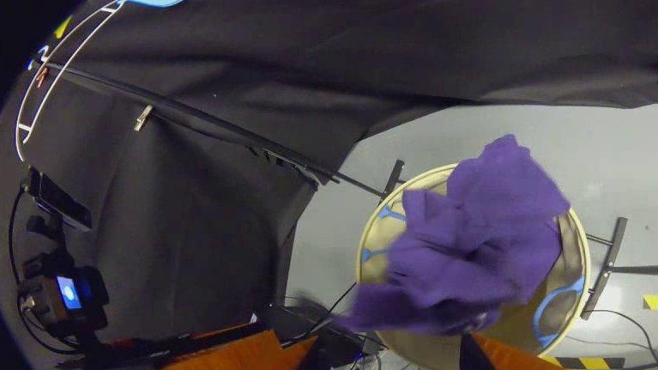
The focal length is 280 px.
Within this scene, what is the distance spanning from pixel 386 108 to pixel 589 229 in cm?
86.7

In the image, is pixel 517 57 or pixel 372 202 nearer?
pixel 517 57

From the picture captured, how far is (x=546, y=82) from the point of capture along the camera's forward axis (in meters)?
0.633

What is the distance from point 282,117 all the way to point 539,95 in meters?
0.909

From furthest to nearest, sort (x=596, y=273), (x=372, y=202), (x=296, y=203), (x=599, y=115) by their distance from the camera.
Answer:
(x=296, y=203) > (x=372, y=202) > (x=599, y=115) > (x=596, y=273)

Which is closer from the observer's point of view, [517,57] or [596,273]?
[596,273]

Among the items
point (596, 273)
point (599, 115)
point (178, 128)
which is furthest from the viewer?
point (178, 128)

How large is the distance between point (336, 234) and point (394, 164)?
0.457 m

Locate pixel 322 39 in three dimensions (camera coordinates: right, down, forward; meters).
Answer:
(-0.043, -0.481, 0.700)

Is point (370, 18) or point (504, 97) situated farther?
point (504, 97)

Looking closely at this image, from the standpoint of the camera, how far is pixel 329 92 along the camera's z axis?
3.228 feet

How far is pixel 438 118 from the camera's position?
95.4 centimetres

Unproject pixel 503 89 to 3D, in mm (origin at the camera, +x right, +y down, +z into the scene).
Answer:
(550, -388, 736)

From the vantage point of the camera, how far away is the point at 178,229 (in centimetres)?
115.1

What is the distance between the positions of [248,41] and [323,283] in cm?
117.9

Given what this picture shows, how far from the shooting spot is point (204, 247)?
1.241 metres

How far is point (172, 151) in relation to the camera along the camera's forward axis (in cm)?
94.4

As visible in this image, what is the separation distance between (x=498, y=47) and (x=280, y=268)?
1.526 m

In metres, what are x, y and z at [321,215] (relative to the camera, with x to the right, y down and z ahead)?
(-0.039, 0.165, 1.341)

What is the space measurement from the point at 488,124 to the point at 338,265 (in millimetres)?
912

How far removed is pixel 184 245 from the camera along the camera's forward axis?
1.169m

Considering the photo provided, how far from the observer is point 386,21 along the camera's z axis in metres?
0.599

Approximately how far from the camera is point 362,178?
1.142 meters
